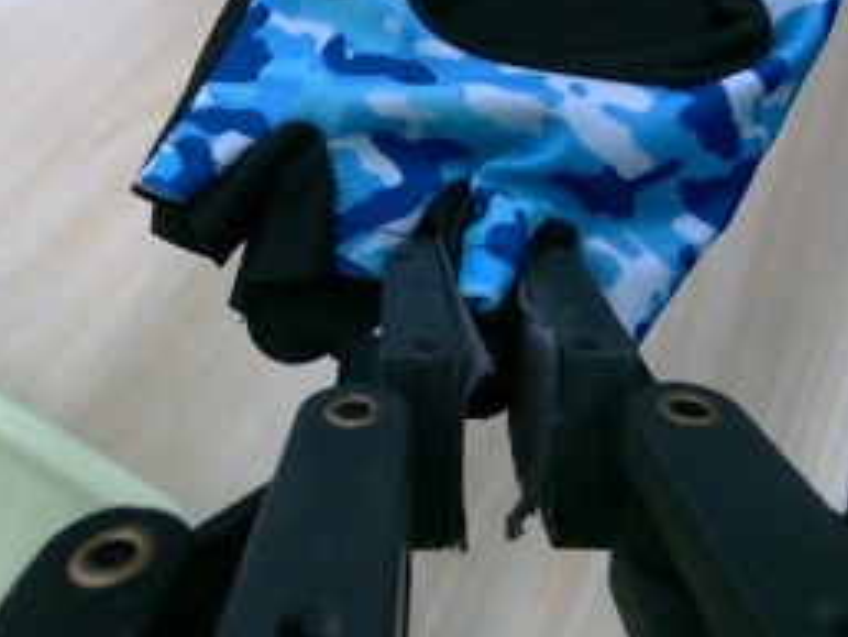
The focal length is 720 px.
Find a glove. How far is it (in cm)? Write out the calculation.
Location: (522, 24)
Opposite edges: (179, 103), (790, 103)
Span in the image = 790 - 179 = 611 px
True span ≈ 8.4 cm
Distance = focal length × true span / span in the image = 720 × 8.4 / 611 = 9.9 cm
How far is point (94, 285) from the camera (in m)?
0.23
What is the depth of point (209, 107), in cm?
9.6
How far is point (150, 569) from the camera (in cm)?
5.1
